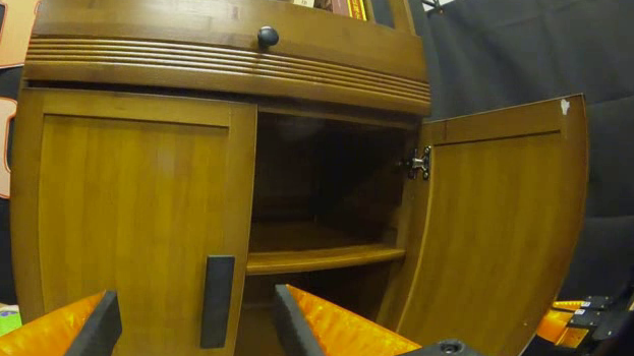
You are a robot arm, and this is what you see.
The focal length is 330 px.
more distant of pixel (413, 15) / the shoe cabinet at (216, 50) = pixel (413, 15)
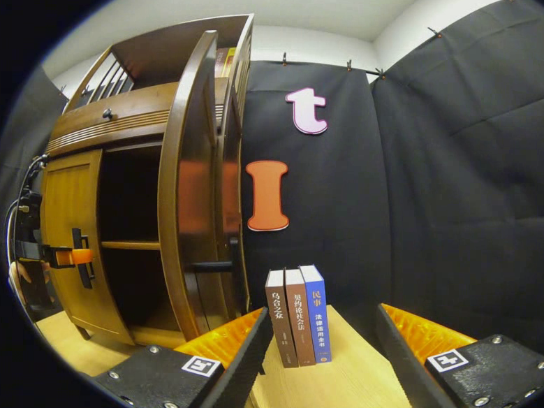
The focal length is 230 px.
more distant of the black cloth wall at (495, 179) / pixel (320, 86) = pixel (320, 86)
